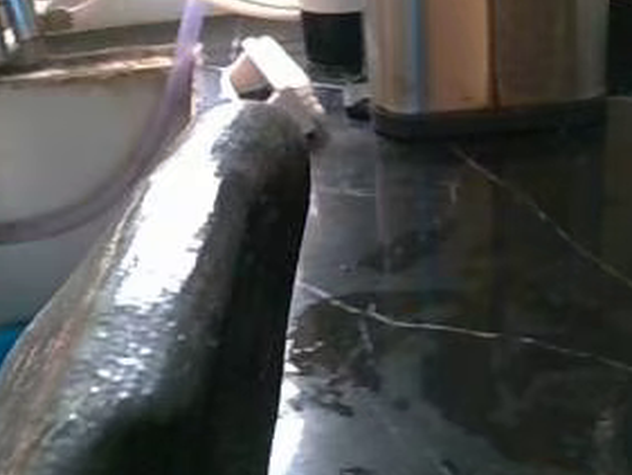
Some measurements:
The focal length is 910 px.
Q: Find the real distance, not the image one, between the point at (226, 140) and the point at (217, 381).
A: 2.5cm
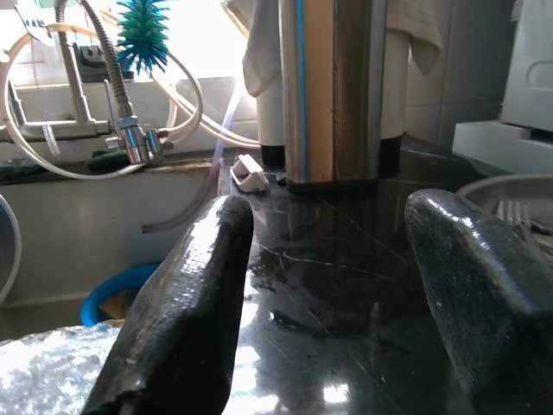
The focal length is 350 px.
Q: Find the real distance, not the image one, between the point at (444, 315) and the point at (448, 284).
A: 0.8cm
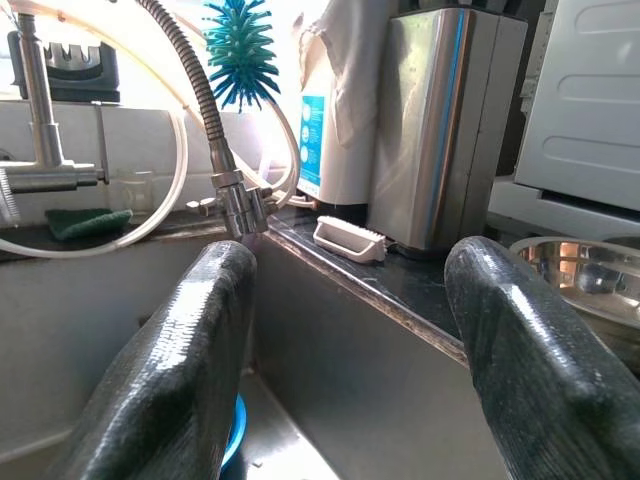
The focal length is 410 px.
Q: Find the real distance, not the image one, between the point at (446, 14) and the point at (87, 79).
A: 35.1cm
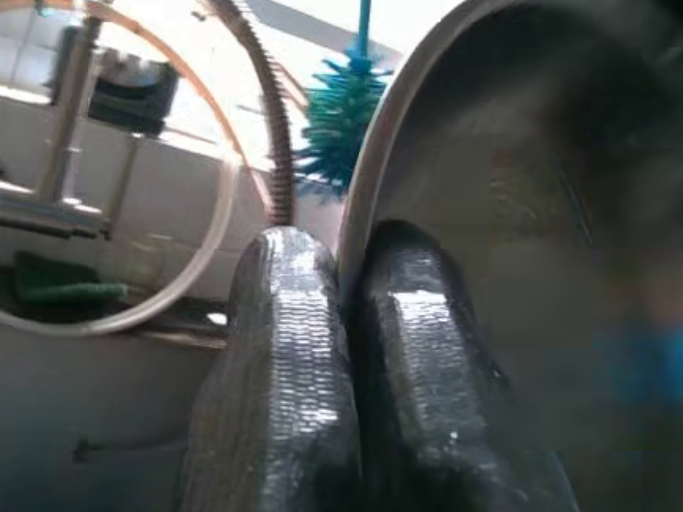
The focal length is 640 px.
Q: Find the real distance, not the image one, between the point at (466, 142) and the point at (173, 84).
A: 35.0cm
